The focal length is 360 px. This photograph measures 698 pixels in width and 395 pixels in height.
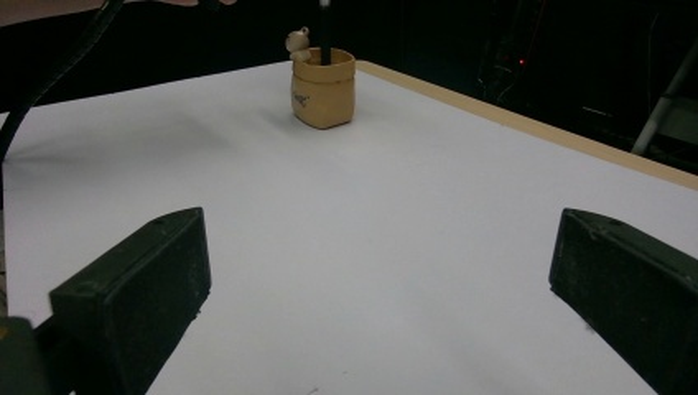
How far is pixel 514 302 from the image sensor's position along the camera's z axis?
0.762 ft

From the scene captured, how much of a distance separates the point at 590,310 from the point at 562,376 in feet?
0.481

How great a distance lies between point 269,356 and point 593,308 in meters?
0.169

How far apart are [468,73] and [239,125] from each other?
154.6 centimetres

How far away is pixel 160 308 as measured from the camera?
0.070 m

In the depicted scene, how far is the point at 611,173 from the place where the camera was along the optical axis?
0.362 metres

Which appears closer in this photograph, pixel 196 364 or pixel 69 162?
pixel 196 364

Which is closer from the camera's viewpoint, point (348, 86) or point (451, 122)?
point (348, 86)

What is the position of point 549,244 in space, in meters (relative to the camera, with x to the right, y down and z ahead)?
(0.156, 0.037, 0.277)

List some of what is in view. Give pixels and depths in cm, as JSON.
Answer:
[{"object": "cup", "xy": [323, 89], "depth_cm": 40.6}]

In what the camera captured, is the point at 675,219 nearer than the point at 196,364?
No

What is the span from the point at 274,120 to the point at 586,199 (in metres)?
0.352

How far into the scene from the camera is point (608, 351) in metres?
0.205

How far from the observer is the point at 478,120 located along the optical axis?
0.464 metres

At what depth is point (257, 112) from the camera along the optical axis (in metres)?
0.474

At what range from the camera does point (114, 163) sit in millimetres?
364

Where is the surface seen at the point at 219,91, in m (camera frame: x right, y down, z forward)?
(-0.193, -0.158, 0.535)

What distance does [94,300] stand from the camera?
5.4cm
